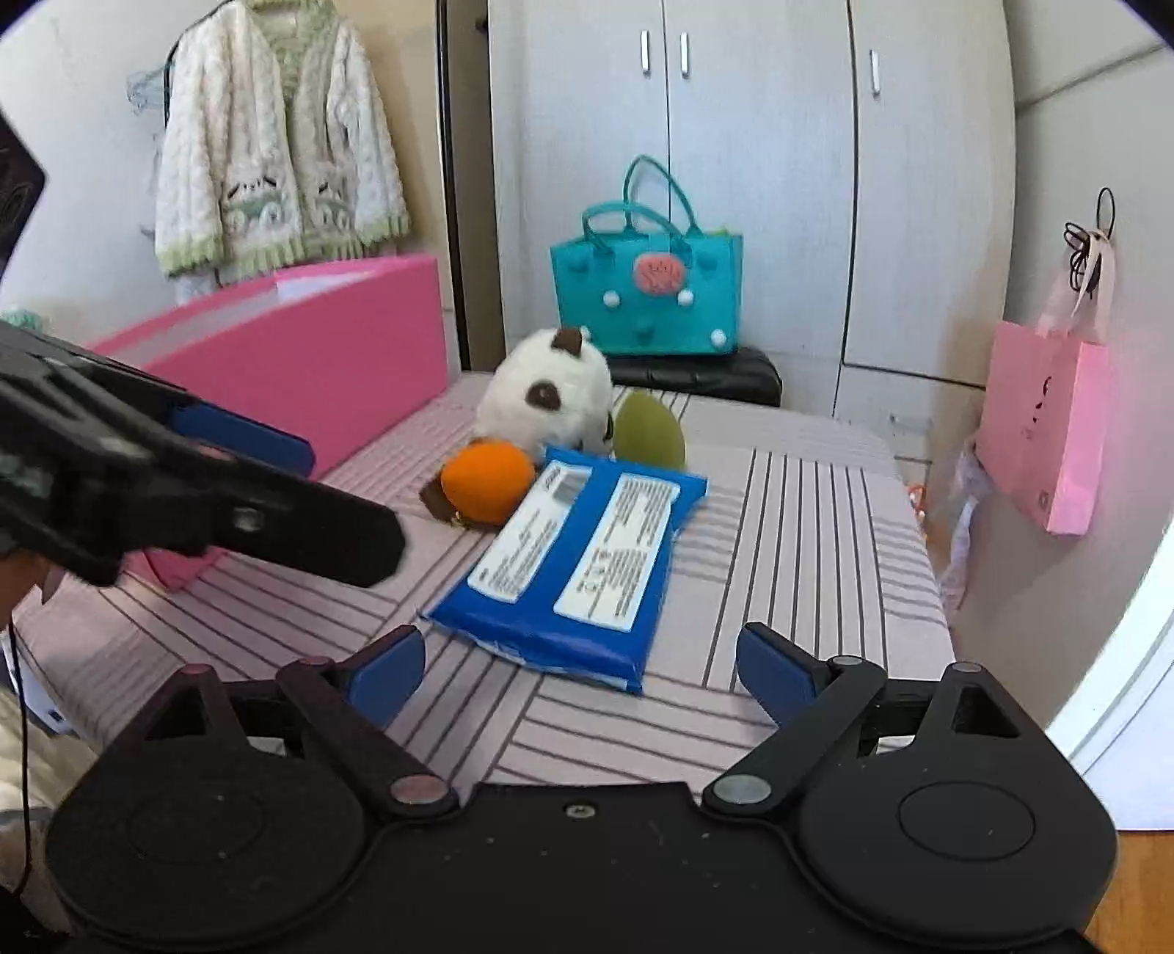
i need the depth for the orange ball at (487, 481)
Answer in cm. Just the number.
24.8

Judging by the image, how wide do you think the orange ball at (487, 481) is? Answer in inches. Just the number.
1.5

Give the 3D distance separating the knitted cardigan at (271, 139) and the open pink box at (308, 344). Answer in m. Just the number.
0.883

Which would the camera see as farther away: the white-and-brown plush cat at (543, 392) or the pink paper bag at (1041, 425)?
pink paper bag

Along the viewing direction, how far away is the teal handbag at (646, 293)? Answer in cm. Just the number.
82.7

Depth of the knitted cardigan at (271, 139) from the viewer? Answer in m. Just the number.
0.741

